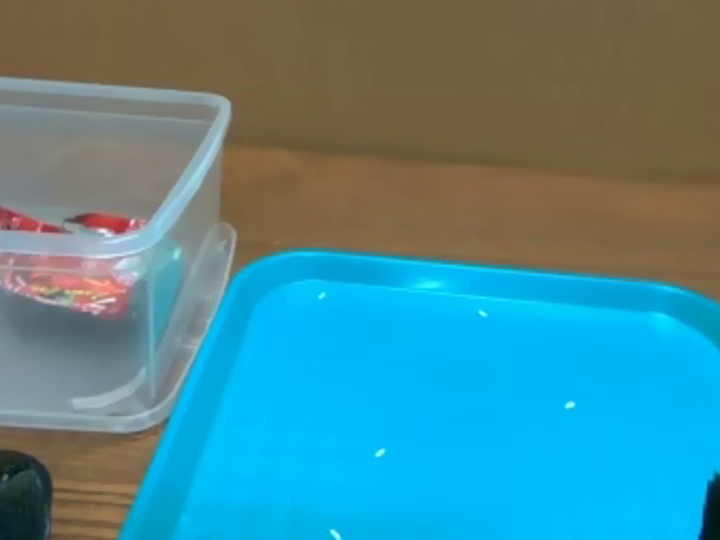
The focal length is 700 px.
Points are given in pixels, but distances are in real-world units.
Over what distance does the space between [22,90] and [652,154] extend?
19.80 inches

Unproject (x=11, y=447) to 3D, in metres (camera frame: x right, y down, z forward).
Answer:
(-0.155, 0.079, 0.313)

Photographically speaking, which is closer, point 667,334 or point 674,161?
point 667,334

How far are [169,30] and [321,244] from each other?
242 millimetres

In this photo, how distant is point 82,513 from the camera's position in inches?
11.29

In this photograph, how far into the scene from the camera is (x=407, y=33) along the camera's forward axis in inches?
22.21

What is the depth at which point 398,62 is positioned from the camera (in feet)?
1.89

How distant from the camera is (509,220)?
1.740 feet

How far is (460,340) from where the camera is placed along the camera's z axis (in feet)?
1.29

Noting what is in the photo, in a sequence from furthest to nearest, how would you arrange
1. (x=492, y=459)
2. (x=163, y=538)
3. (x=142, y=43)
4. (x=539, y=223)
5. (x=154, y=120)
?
(x=142, y=43), (x=539, y=223), (x=154, y=120), (x=492, y=459), (x=163, y=538)

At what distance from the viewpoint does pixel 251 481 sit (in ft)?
0.99

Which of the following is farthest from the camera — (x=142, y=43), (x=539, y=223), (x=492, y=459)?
(x=142, y=43)

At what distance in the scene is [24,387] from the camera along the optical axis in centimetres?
31.3

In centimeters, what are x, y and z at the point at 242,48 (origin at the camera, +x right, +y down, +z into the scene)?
(-9.8, -18.6, 57.7)

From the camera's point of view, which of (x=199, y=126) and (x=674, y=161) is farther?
(x=674, y=161)

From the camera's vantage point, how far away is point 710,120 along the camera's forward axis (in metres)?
0.59

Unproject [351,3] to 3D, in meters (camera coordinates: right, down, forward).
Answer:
(-0.007, -0.216, 0.554)

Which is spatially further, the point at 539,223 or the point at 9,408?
the point at 539,223

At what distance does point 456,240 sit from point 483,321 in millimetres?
101

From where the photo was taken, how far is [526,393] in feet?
1.18

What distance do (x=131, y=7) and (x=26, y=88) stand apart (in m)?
0.20

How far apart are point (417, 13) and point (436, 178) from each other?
0.443ft

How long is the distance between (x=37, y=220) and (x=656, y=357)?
367 mm
